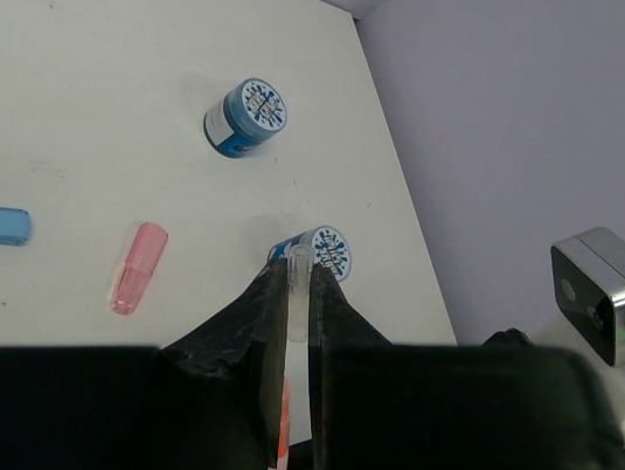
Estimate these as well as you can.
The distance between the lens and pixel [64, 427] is 3 cm.
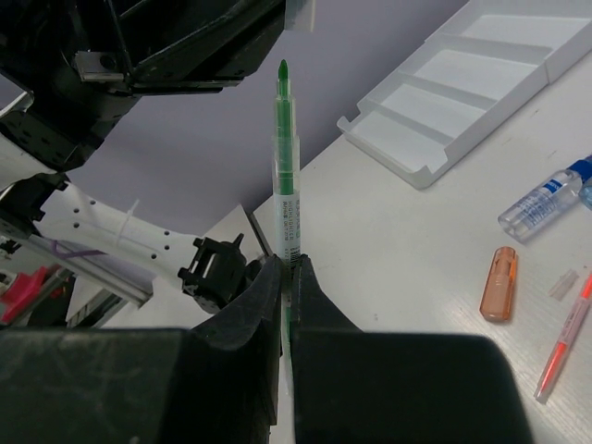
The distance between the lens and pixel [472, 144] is 51 cm.
